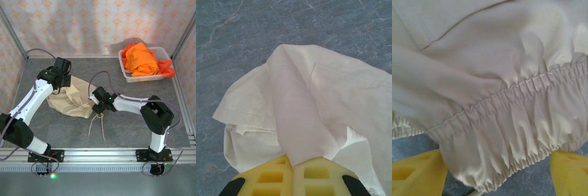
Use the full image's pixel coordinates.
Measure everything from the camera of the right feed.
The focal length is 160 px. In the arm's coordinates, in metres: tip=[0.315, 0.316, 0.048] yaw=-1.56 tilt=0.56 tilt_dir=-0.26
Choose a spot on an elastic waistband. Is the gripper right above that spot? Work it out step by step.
Elastic waistband: pixel (529, 118)
Spot straight below the gripper: (499, 156)
Error right in the picture ≈ 0.015 m
Error up in the picture ≈ 0.022 m
Picture right, in the arm's axes = (cos(yaw), sin(yaw)) = (cos(-1.56), sin(-1.56)) = (0.011, -1.000)
Picture up, in the arm's axes = (-sin(yaw), cos(yaw)) = (1.000, 0.011)
Move = error right · picture right + error up · picture up = 0.015 · (0.011, -1.000) + 0.022 · (1.000, 0.011) = (0.022, -0.015) m
New position = tip + move = (0.315, 0.316) + (0.022, -0.015) = (0.337, 0.301) m
Distance to move = √(0.022² + (-0.015)²) = 0.027 m
Lined up (within 0.02 m)? 0.027 ≥ 0.02, so no
